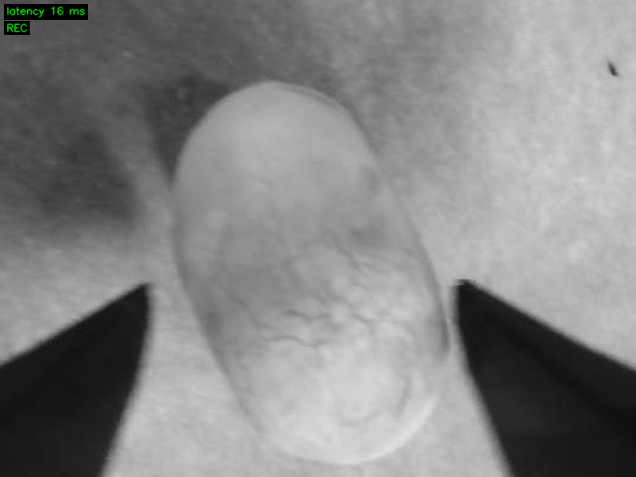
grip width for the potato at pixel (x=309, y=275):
5.1 cm
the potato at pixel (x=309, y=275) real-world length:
8.9 cm
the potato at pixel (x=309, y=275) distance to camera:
10.8 cm
